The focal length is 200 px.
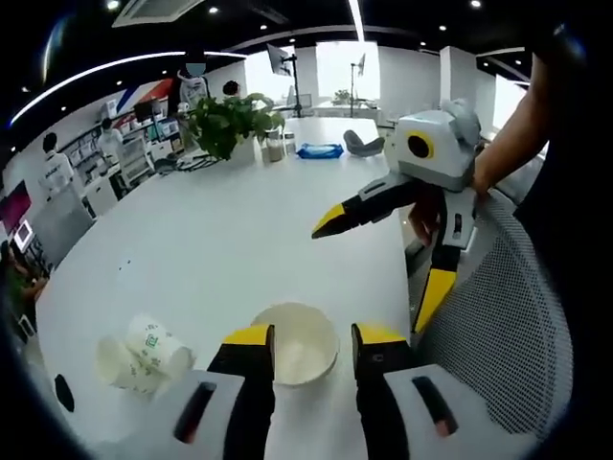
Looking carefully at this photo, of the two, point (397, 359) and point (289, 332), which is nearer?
point (397, 359)

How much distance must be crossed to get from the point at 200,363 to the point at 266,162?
721 mm

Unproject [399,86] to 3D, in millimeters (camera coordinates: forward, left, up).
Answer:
(3856, -2257, 3639)

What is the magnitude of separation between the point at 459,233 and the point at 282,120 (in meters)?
0.780

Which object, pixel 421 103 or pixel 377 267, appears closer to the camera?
pixel 377 267

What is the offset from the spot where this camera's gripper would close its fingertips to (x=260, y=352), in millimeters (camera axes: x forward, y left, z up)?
(-47, 21, -5)

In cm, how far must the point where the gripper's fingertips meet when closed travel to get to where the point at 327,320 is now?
4.0

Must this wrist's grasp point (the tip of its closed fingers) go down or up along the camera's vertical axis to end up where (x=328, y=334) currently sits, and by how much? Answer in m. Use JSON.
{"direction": "down", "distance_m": 0.033}

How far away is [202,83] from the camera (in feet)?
3.816

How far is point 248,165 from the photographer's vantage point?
753 mm

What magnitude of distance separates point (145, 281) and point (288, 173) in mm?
525

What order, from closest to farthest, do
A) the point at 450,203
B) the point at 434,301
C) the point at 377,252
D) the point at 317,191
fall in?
1. the point at 434,301
2. the point at 450,203
3. the point at 377,252
4. the point at 317,191

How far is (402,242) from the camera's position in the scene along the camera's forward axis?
14.39 inches

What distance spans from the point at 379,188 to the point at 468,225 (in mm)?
109

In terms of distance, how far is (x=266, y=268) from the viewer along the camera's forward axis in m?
0.336

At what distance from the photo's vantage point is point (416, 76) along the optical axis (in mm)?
3570

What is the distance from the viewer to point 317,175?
2.036ft

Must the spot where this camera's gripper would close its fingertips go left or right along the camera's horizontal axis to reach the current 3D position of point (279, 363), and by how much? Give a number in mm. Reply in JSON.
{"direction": "left", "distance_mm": 22}

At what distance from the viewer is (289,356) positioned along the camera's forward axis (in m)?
0.138

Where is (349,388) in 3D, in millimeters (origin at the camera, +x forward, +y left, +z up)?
(179, -44, -184)

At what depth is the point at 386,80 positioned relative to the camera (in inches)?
152.39

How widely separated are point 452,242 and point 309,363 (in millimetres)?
146

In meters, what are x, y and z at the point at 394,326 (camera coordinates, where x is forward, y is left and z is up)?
(0.238, -0.113, -0.132)

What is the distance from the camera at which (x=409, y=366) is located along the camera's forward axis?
0.060 metres

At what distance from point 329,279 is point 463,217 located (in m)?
0.221

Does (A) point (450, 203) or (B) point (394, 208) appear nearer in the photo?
(A) point (450, 203)

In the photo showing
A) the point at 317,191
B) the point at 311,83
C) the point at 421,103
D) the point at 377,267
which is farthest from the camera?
the point at 311,83
